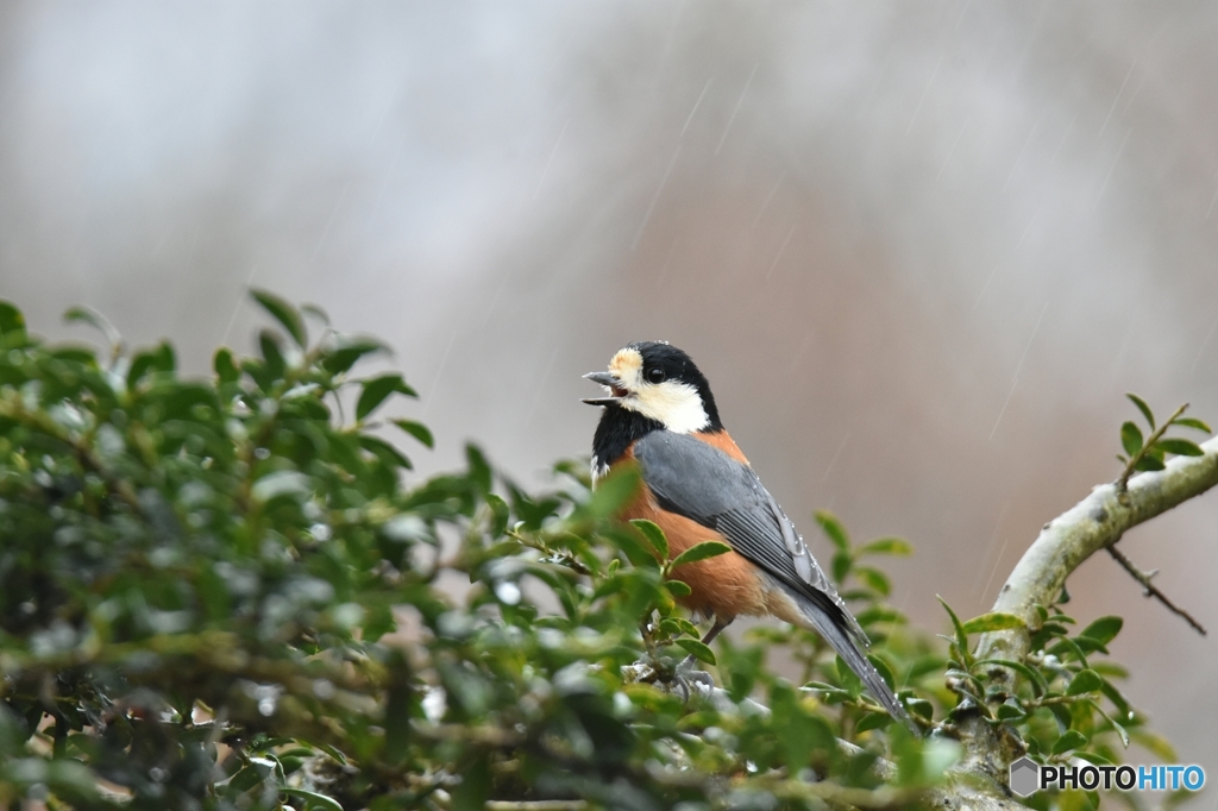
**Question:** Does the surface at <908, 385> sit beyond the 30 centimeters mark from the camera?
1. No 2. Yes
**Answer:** 2

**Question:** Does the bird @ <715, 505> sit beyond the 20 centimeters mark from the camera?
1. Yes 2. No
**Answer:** 1

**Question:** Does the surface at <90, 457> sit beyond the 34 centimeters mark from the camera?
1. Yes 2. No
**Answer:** 2

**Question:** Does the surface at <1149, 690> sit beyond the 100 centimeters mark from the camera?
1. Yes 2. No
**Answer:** 2

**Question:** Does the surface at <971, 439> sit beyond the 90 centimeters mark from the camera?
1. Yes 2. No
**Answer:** 2

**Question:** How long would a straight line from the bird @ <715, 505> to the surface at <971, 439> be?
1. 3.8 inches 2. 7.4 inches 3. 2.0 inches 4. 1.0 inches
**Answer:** 2

